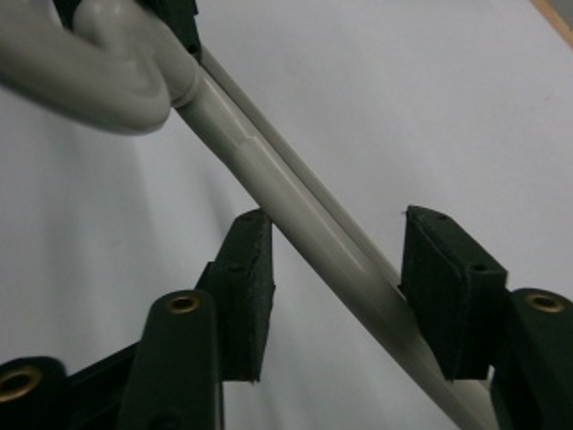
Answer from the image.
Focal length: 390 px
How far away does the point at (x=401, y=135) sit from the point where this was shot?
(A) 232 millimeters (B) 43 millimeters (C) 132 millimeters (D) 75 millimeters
A
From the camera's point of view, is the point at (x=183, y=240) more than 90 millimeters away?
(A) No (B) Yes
B
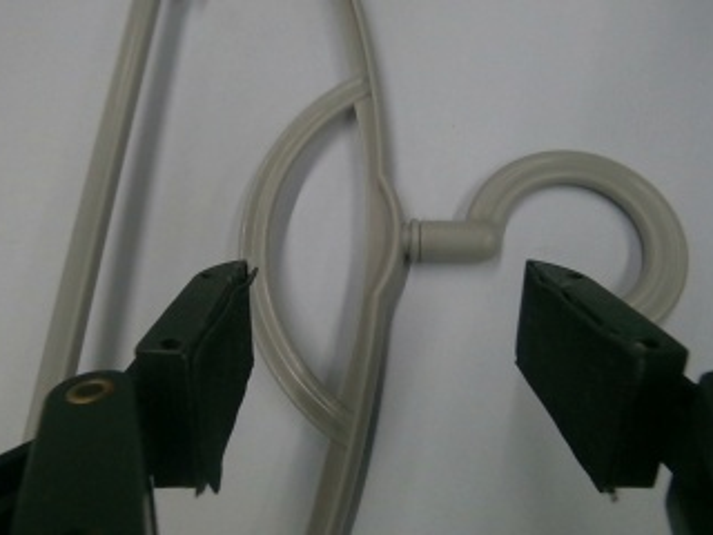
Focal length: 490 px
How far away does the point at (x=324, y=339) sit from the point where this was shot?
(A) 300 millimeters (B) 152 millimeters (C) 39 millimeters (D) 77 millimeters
B
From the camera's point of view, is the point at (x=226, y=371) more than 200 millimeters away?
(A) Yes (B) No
B
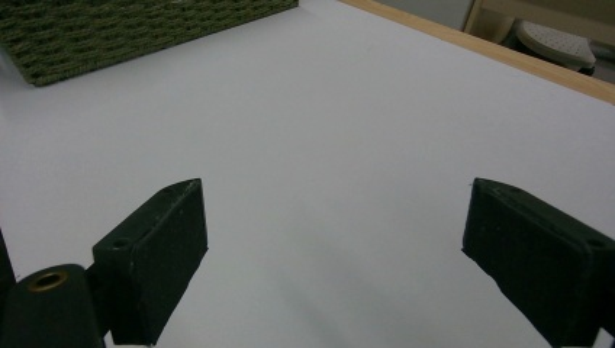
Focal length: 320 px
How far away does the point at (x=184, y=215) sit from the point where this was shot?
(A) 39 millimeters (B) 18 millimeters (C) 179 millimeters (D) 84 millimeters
D
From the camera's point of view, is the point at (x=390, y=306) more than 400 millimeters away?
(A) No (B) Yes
A
